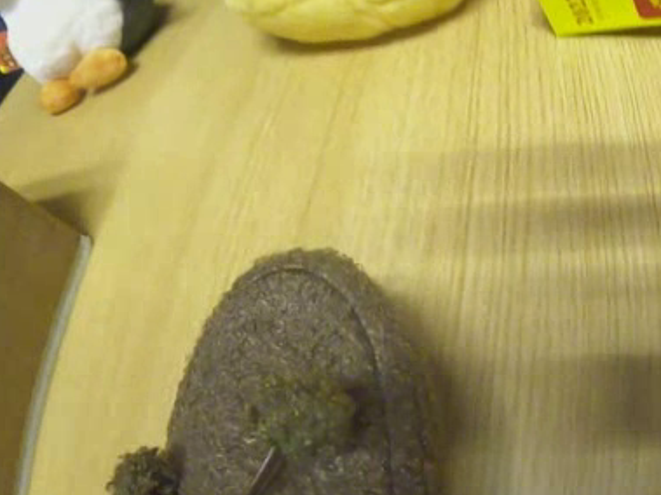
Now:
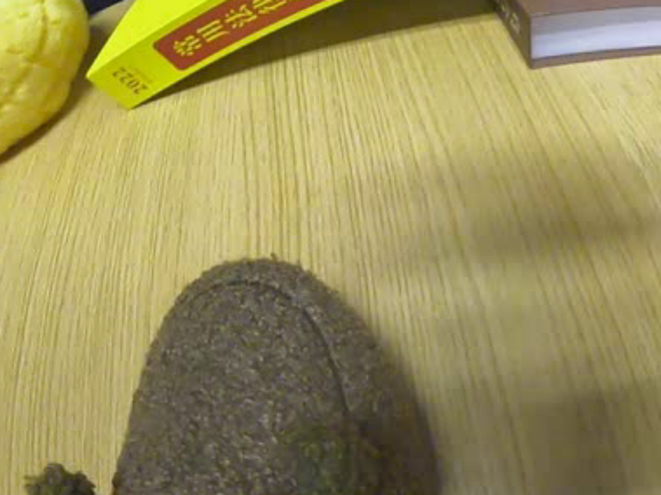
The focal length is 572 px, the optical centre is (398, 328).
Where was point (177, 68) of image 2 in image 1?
[639, 15]
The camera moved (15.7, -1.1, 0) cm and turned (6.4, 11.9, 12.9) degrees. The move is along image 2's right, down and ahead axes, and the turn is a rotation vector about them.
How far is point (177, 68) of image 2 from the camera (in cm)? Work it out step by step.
In image 1: (639, 15)
Lens distortion: too large to triangulate
Estimated depth ≈ 27.3 cm
